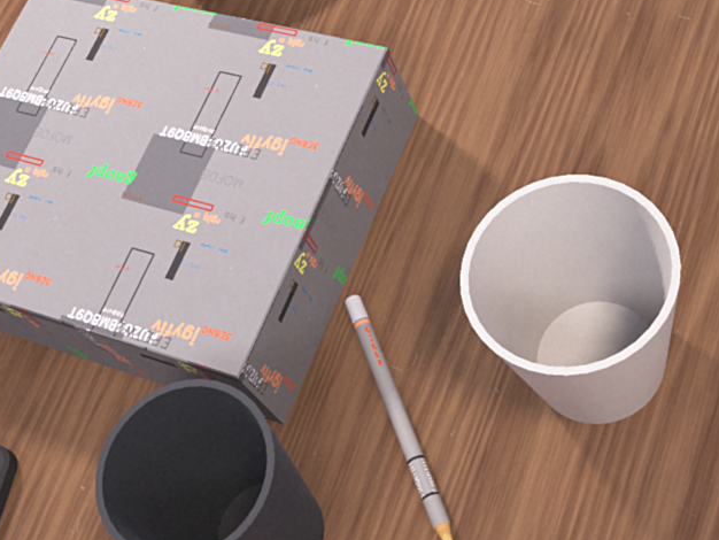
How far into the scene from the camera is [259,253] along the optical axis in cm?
60.2

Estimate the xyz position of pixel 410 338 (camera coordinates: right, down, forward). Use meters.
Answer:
(0.024, 0.032, 0.632)

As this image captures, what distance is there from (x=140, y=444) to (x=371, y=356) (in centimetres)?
12.3

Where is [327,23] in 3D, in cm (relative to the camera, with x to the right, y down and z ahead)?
(-1.7, -13.2, 72.6)

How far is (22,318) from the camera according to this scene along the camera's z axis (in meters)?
0.645

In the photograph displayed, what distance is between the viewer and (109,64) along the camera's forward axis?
2.209 feet

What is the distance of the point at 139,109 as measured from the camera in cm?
65.6

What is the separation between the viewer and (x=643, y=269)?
1.849 ft

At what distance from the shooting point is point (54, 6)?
2.299 feet

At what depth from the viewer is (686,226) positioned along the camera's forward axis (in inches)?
24.31

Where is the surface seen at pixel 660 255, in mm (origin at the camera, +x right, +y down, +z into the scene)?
(120, -6, 533)

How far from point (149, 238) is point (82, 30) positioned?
0.134 metres

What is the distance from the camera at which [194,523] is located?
1.952ft

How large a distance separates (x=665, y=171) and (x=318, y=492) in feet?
0.721

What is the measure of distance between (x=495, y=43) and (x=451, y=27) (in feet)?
0.088

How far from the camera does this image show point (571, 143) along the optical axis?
0.653 m
